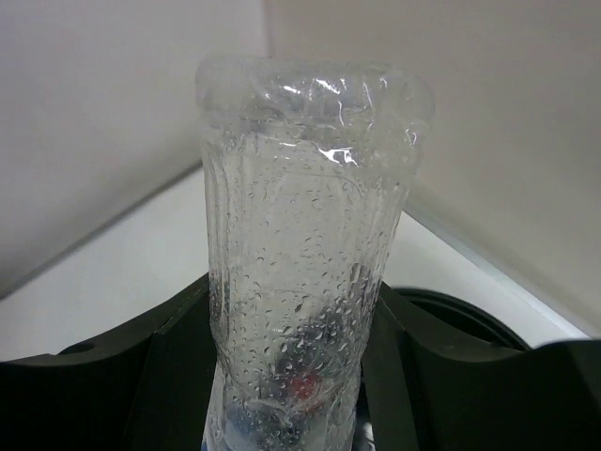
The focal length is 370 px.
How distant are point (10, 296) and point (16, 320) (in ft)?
0.166

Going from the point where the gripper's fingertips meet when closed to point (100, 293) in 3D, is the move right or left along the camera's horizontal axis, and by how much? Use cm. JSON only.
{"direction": "left", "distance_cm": 32.7}

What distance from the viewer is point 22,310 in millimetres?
596

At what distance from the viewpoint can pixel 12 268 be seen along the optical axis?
678 millimetres

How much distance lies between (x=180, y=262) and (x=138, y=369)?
1.939 ft

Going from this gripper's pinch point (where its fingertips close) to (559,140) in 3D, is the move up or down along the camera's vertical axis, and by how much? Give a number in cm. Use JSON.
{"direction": "up", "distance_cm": 12.0}

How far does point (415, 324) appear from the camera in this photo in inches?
3.42

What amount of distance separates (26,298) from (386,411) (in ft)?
2.313

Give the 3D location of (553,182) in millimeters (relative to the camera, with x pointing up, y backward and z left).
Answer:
(57, -459, -314)

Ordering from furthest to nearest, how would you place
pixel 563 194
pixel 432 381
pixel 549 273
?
pixel 549 273 → pixel 563 194 → pixel 432 381

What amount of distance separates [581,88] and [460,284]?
1.074 ft

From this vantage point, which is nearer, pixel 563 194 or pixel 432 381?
pixel 432 381

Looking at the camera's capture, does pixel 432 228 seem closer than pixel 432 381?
No

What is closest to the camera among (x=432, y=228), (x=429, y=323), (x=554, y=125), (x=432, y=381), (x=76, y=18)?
(x=432, y=381)

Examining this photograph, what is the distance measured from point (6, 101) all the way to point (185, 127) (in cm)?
31.2

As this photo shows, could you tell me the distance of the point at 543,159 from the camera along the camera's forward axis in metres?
0.450

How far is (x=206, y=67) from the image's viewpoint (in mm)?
698

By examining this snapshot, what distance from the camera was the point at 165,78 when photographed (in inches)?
26.19

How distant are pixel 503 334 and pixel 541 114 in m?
0.273

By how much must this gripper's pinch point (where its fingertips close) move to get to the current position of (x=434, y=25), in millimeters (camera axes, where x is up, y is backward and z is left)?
(267, -301, -167)

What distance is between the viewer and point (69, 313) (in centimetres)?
59.0

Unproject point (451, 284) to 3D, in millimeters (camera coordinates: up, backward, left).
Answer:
(-91, -602, -242)

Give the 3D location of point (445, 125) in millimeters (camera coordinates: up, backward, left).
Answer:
(147, -530, -205)

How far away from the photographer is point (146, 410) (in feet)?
0.245

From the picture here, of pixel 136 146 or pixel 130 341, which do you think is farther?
pixel 136 146

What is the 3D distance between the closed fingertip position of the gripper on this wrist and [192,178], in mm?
636

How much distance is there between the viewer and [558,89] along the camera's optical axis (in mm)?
391
